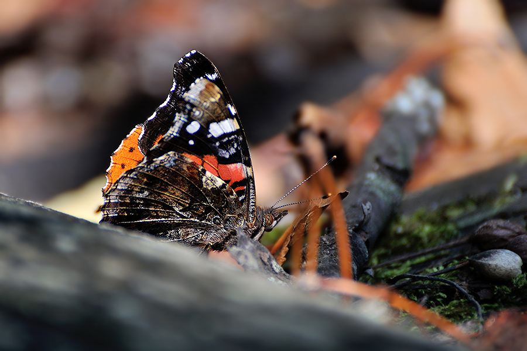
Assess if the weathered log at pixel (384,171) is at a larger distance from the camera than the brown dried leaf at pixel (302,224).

Yes

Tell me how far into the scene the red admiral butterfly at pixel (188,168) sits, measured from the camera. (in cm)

9.6

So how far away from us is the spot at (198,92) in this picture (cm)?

9.6

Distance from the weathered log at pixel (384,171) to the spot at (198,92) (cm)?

4.0

